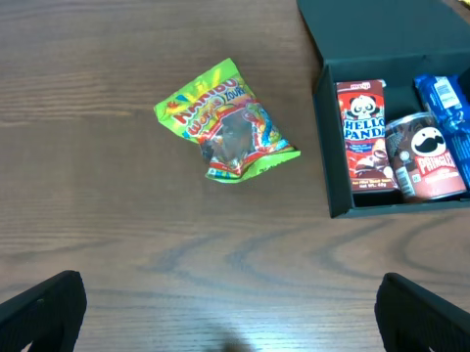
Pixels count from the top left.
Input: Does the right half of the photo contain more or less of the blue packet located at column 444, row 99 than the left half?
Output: More.
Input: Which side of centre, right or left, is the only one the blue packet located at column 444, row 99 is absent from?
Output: Left.
